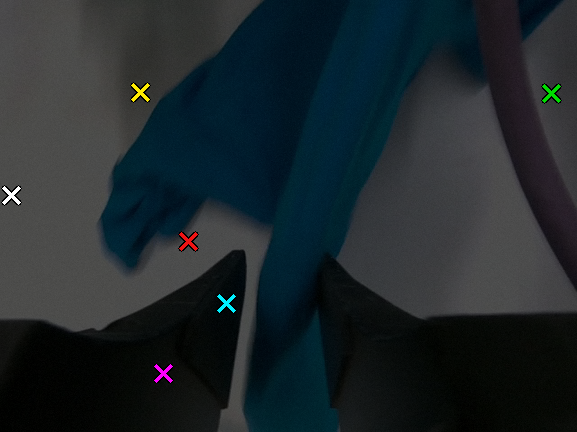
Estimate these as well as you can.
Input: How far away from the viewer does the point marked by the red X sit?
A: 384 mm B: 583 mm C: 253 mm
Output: A
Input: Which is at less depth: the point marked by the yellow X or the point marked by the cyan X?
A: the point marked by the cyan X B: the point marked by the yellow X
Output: A
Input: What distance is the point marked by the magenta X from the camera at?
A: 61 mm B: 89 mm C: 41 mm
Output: A
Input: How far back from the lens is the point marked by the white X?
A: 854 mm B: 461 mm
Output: B
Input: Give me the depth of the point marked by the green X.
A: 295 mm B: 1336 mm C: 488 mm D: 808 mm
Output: A
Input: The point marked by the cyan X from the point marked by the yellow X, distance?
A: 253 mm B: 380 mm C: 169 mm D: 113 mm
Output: B
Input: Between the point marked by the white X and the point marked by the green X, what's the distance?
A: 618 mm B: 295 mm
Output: A
